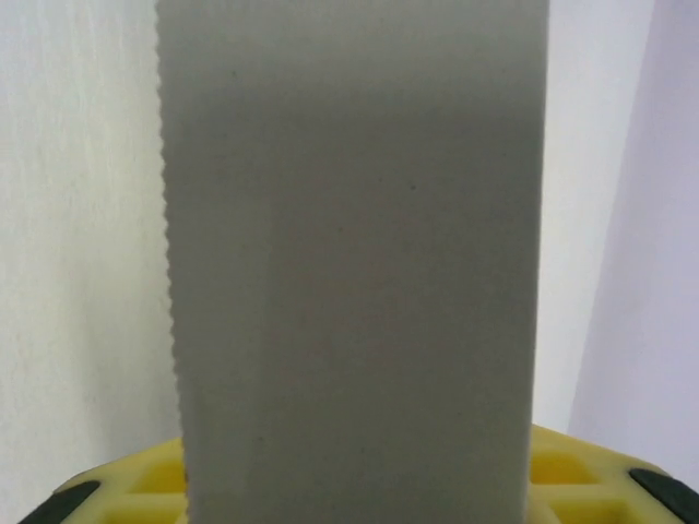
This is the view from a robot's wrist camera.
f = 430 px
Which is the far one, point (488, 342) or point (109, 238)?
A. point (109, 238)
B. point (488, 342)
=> A
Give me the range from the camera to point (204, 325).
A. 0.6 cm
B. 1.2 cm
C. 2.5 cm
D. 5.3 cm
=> D
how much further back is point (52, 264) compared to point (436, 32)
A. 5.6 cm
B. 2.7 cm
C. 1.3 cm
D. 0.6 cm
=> A
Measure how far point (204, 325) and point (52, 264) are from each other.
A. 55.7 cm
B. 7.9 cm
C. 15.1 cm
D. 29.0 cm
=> B
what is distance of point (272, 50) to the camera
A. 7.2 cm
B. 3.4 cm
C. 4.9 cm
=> C
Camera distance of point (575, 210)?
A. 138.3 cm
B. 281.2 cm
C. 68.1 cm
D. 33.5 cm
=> D
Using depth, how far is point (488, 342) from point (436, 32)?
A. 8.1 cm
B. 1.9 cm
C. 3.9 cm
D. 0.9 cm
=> C
